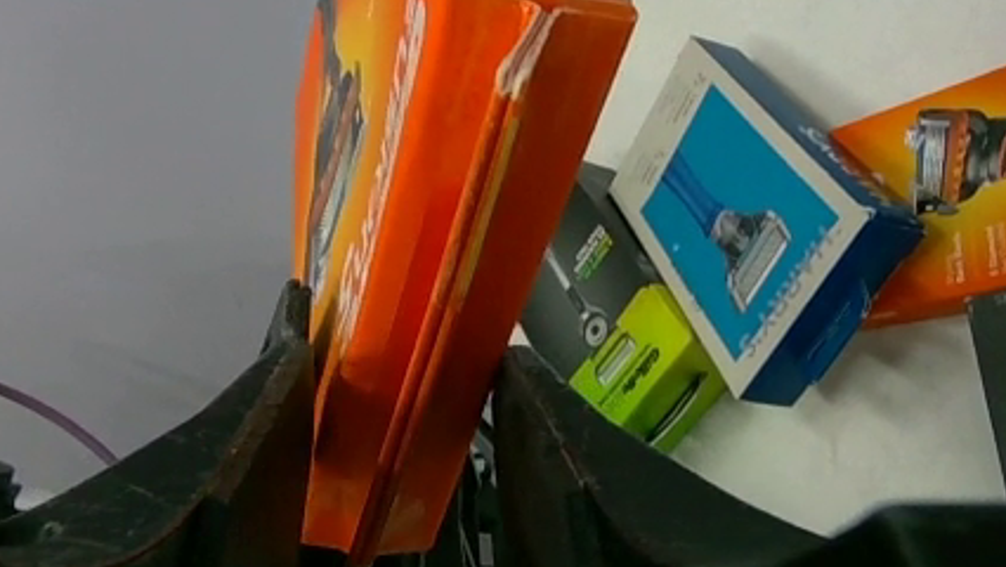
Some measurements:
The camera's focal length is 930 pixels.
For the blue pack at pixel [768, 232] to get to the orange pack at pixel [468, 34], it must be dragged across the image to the left.
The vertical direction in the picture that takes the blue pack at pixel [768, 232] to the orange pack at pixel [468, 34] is up.
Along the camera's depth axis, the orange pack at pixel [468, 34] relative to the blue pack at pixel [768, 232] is closer.
